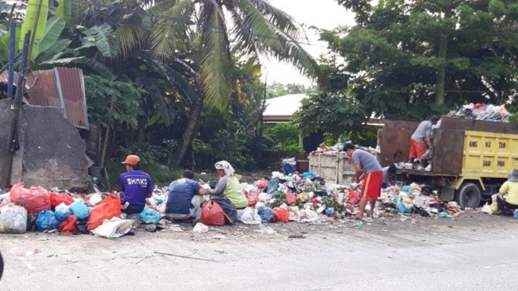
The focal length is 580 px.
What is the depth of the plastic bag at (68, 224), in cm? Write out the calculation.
Edges: (69, 215), (69, 234)
Physical size ≈ 27.8 cm
Size in the image = 234 - 215 = 19 px
Depth = focal length · physical size / size in the image = 580 · 27.8 / 19 = 848.6 cm
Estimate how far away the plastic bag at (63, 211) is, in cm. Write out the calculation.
Edges: (54, 215), (69, 205)
Physical size ≈ 26.8 cm
Size in the image = √((69 - 54)² + (215 - 205)²) = 18 px
Depth = focal length · physical size / size in the image = 580 · 26.8 / 18 = 863.6 cm
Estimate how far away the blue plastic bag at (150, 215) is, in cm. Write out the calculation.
Edges: (138, 216), (162, 216)
Physical size ≈ 38.4 cm
Size in the image = 162 - 138 = 24 px
Depth = focal length · physical size / size in the image = 580 · 38.4 / 24 = 928.0 cm
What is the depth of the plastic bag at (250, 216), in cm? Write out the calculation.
Edges: (239, 218), (261, 218)
Physical size ≈ 38.5 cm
Size in the image = 261 - 239 = 22 px
Depth = focal length · physical size / size in the image = 580 · 38.5 / 22 = 1015.0 cm
